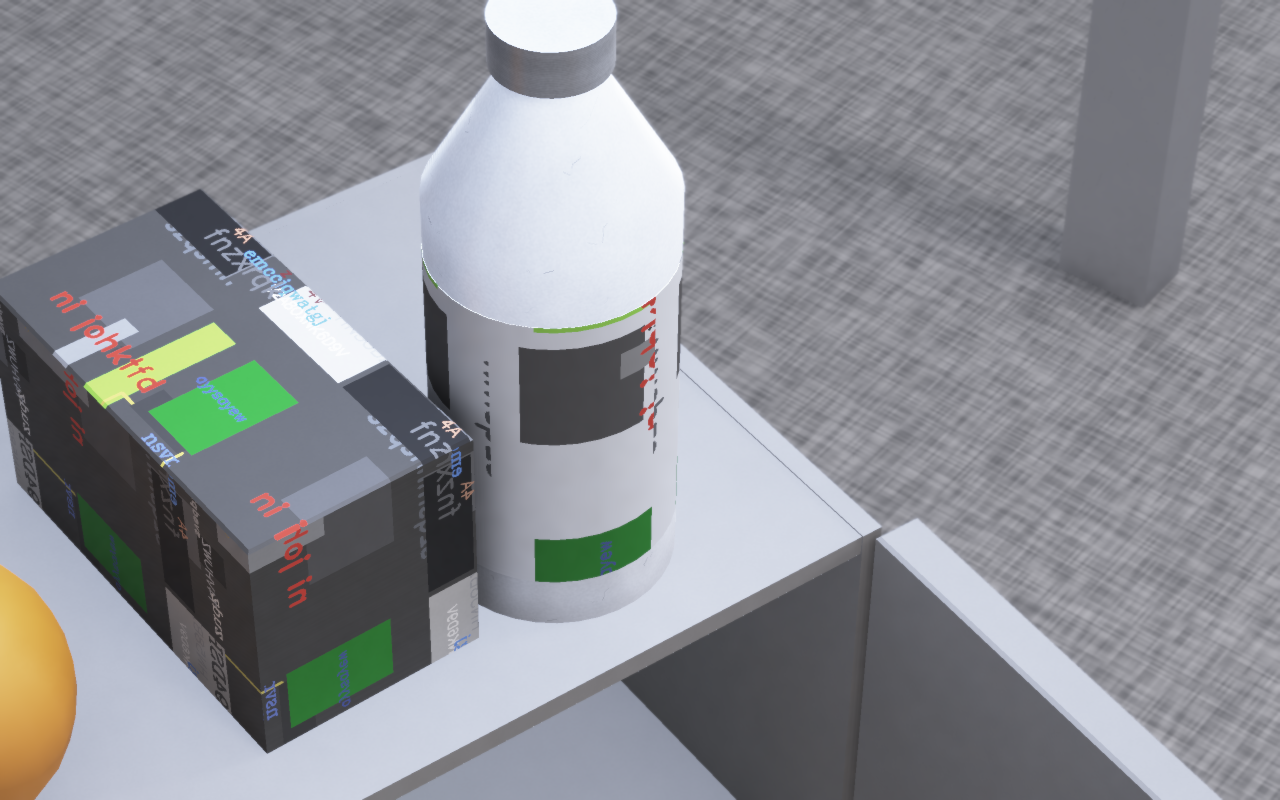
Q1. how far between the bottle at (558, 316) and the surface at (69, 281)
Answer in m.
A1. I get 0.14 metres.

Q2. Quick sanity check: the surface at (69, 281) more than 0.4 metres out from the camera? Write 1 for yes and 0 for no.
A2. 1

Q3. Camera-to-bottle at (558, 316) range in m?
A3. 0.77 metres or so.

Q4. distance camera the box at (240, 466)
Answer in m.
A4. Around 0.78 metres.

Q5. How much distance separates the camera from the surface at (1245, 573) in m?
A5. Depth: 2.52 metres.

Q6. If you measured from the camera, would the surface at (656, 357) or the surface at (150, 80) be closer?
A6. the surface at (656, 357)

